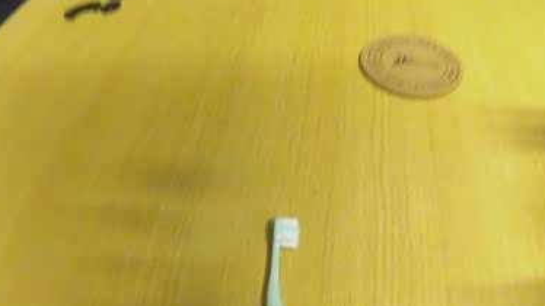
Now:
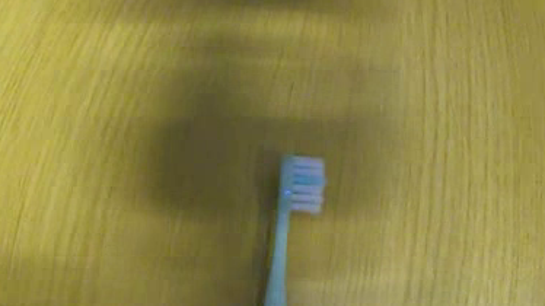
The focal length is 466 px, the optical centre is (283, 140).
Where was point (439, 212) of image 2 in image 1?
[390, 268]
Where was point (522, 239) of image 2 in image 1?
[452, 281]
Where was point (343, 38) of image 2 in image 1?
[319, 169]
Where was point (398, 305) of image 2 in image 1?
out of view
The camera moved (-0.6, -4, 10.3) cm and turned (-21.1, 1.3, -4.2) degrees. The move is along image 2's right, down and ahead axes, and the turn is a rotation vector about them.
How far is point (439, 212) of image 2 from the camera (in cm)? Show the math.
Same point in image 1: (390, 268)
Lens distortion: too large to triangulate
Depth by eye ≈ 16.5 cm
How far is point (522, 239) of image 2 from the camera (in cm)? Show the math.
Same point in image 1: (452, 281)
Lens distortion: too large to triangulate
Depth by eye ≈ 16.2 cm
